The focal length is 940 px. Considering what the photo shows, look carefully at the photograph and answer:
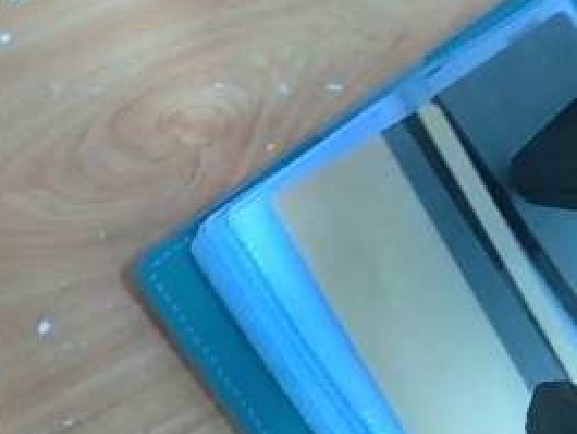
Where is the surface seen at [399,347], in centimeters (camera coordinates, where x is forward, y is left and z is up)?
(22.5, -2.7, -3.2)

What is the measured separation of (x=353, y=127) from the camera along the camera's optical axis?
0.770 feet

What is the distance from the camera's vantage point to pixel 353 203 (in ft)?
0.754

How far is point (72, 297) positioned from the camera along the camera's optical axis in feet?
0.686

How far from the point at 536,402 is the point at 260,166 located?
0.105m

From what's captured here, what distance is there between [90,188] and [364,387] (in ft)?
0.258

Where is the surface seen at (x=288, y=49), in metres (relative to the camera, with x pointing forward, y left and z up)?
(0.242, 0.000, 0.042)

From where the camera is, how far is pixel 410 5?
0.258 metres

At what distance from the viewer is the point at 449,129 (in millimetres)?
244

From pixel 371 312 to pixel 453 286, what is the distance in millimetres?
24

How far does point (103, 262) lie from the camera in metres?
0.213

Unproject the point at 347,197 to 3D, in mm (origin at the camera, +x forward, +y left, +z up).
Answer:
(229, -14, 4)

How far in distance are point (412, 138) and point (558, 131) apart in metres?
0.035

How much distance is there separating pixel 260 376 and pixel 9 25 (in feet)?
0.324

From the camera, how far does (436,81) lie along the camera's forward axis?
0.246 meters

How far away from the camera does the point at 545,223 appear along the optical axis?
0.819ft

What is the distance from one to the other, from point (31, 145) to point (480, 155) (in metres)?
0.113

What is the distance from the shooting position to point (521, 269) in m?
0.244
